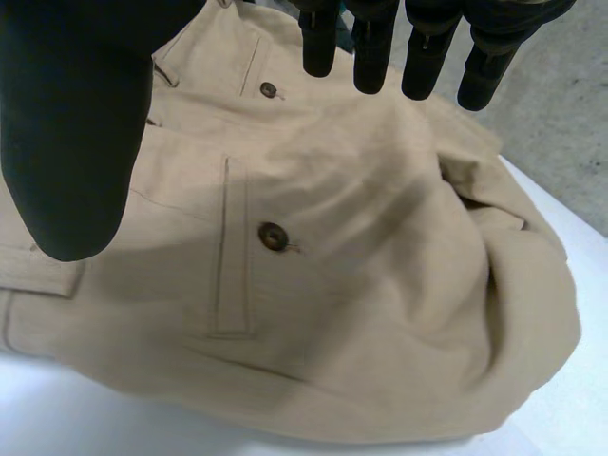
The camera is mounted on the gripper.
Q1. What's the depth of pixel (x=557, y=412) in this frame?
A1. The depth is 0.235 m.

Q2. Guess how far pixel (x=584, y=317) is from the lens.
A2. Roughly 0.345 m.

Q3. Distance from camera: which is greater, pixel (x=541, y=36) or pixel (x=543, y=395)?
A3. Pixel (x=541, y=36) lies farther out.

Q4. Depth to pixel (x=553, y=427), please.
A4. 0.225 m or so.

Q5. Is pixel (x=551, y=50) farther from the camera than pixel (x=583, y=390)? (yes/no)
A5. Yes

Q6. How far does pixel (x=584, y=317) sit from pixel (x=541, y=36)?
A6. Somewhere around 0.481 m.

